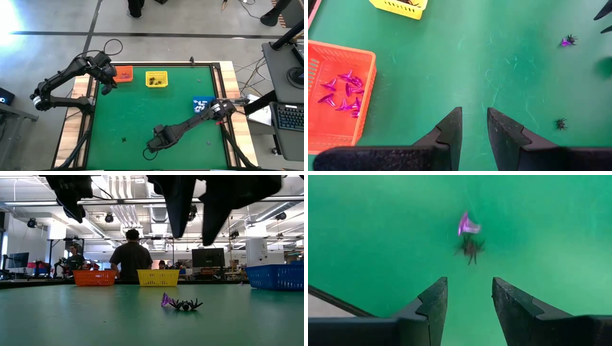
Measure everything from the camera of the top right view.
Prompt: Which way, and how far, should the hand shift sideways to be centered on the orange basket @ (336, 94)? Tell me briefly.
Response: Laterally, the orange basket @ (336, 94) lies away from the gripper tips by 22.4cm to the left.

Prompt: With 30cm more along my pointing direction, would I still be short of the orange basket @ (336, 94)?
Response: no

